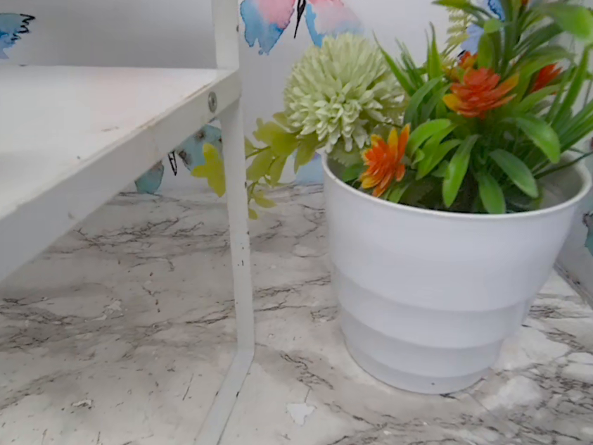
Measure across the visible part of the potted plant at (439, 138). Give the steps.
Actual size ≈ 14.7 cm
Edge pixels: (308, 52), (570, 224)
Apparent size = √((570 − 308)² + (224 − 52)²) = 313 px
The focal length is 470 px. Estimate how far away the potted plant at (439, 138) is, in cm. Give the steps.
Distance = focal length × actual size ÷ apparent size = 470 × 14.7 ÷ 313 = 22.1 cm
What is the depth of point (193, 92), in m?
0.179
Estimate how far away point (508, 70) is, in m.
0.209
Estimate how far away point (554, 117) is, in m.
0.208
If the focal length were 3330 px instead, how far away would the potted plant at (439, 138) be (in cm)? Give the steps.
Distance = focal length × actual size ÷ apparent size = 3330 × 14.7 ÷ 313 = 156.4 cm
